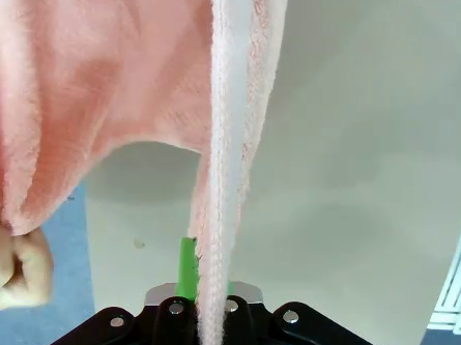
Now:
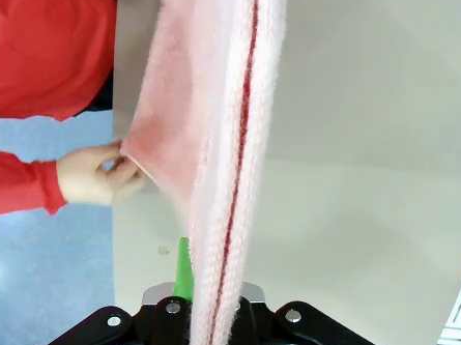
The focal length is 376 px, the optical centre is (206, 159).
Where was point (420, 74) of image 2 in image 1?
[397, 52]
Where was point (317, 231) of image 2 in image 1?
[297, 218]
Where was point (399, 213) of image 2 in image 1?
[381, 197]
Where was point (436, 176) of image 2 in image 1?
[418, 157]
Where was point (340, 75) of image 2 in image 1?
[314, 55]
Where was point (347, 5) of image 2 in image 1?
out of view
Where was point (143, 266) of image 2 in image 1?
[120, 261]
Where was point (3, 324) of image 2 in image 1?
out of view
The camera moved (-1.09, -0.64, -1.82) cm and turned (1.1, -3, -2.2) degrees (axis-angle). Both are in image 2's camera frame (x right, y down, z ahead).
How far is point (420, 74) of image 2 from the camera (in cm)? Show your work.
In image 1: (397, 52)
Lens distortion: too large to triangulate
Estimated depth: about 43.6 cm
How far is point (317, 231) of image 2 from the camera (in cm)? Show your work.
In image 1: (297, 218)
Lens distortion: too large to triangulate
Estimated depth: about 53.1 cm
